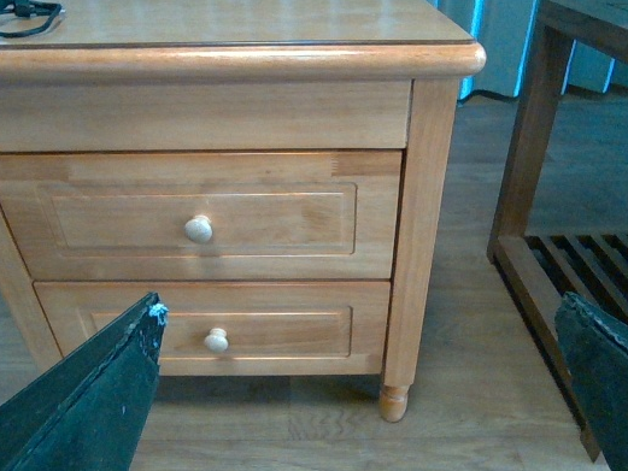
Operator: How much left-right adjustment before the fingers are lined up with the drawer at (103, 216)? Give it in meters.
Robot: left 0.205
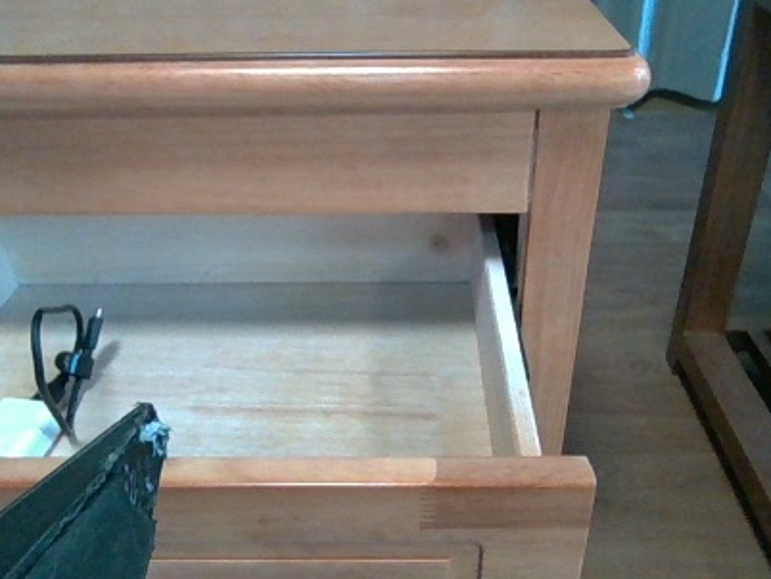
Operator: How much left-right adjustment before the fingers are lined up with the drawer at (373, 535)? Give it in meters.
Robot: left 0.017
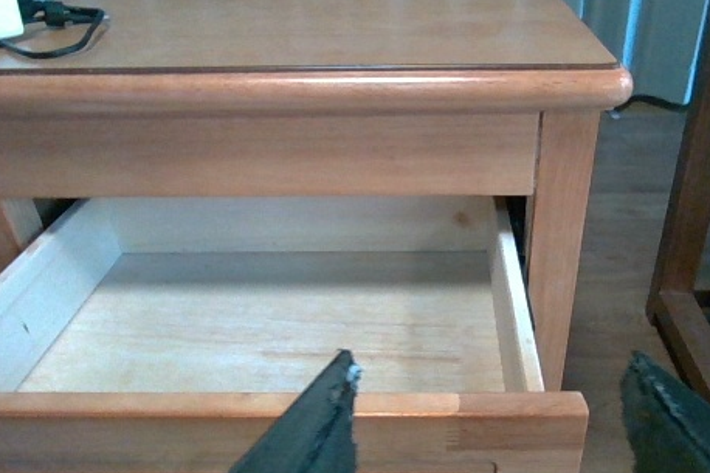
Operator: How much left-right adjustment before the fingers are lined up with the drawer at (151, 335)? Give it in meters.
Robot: left 0.219
